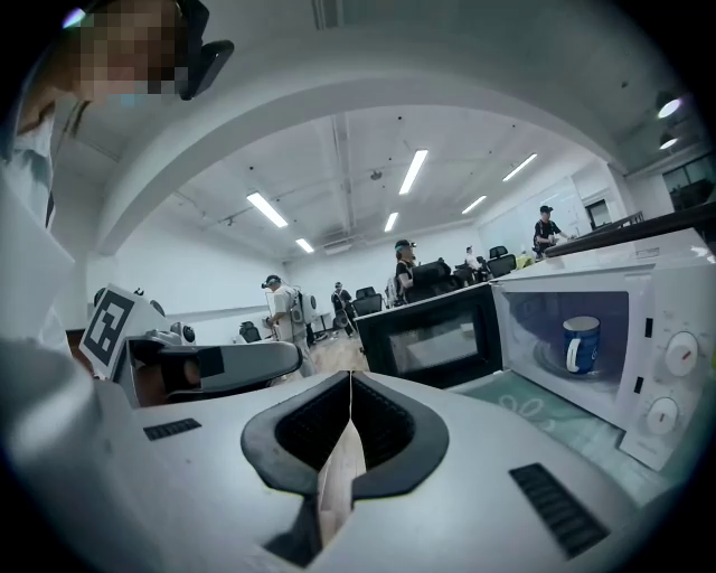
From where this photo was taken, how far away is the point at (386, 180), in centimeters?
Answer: roughly 326.3 centimeters
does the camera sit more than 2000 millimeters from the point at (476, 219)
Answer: yes
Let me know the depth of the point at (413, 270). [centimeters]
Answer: roughly 130.3 centimeters
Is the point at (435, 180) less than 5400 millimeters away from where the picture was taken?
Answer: yes
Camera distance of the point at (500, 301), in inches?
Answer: roughly 13.0 inches
